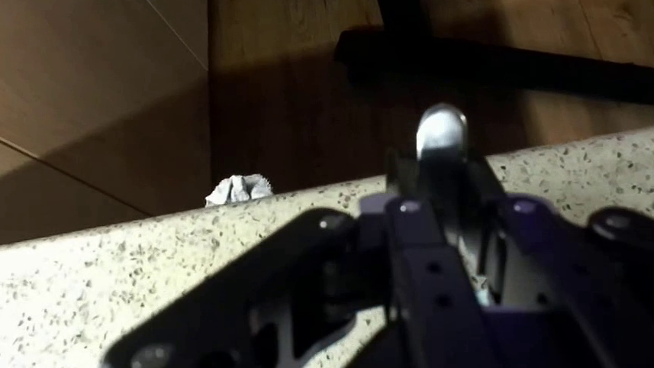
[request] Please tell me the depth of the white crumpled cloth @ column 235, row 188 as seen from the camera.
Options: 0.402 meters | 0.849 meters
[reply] 0.402 meters
